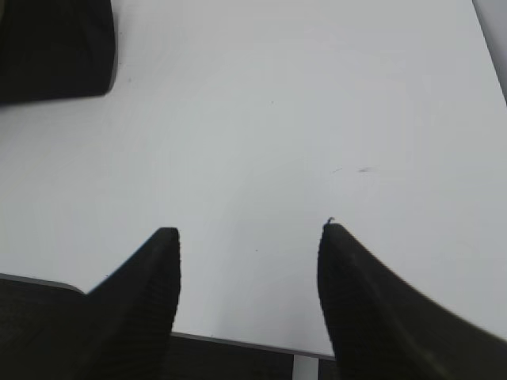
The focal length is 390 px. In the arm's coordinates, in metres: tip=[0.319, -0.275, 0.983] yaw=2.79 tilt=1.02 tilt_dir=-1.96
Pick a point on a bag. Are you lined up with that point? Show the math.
Bag: at (56, 47)
Going straight down, the gripper lands at: (231, 363)
Gap right in the picture ≈ -0.174 m
Gap up in the picture ≈ 0.269 m
Picture right, in the arm's axes = (cos(yaw), sin(yaw)) = (cos(2.79), sin(2.79)) = (-0.939, 0.344)
Picture up, in the arm's axes = (-sin(yaw), cos(yaw)) = (-0.344, -0.939)
Move = gap right * picture right + gap up * picture up = -0.174 * (-0.939, 0.344) + 0.269 * (-0.344, -0.939) = (0.071, -0.312) m
Goal = tip + move = (0.319, -0.275) + (0.071, -0.312) = (0.390, -0.587) m
Length of the move = sqrt(0.071^2 + (-0.312)^2) = 0.320 m
Lined up (within 0.02 m)? 0.320 >= 0.02, so no
